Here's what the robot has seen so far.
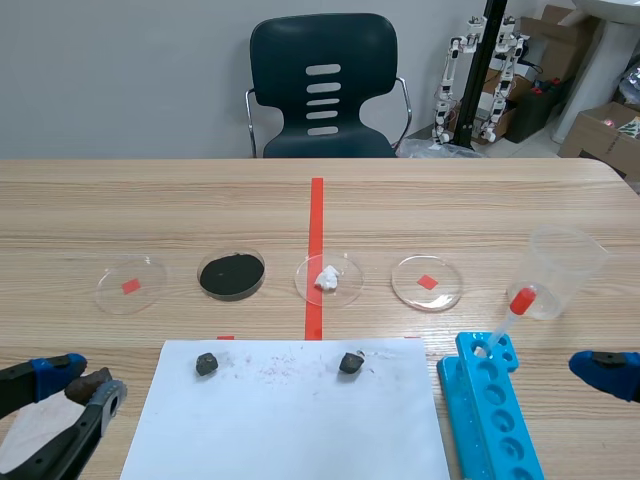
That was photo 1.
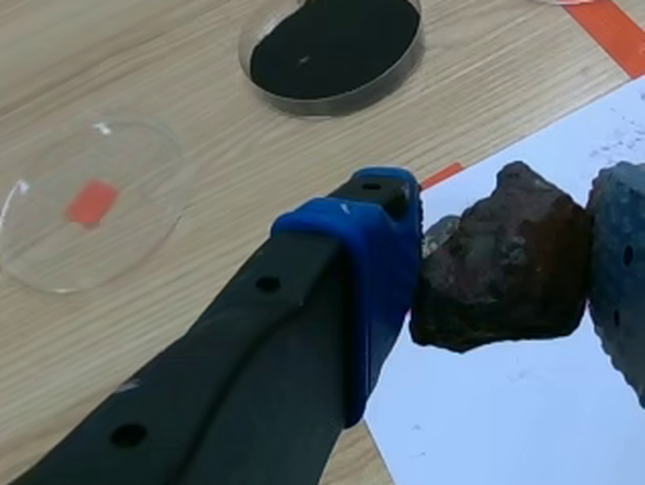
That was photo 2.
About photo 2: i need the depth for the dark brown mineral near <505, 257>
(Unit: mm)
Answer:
Approximately 134 mm
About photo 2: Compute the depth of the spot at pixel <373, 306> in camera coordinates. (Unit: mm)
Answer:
Approximately 123 mm
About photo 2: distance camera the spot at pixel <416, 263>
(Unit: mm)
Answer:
Approximately 139 mm
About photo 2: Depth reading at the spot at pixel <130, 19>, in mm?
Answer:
Approximately 436 mm
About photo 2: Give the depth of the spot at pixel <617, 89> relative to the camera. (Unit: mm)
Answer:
Approximately 322 mm
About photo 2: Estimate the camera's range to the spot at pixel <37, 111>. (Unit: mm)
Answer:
Approximately 419 mm
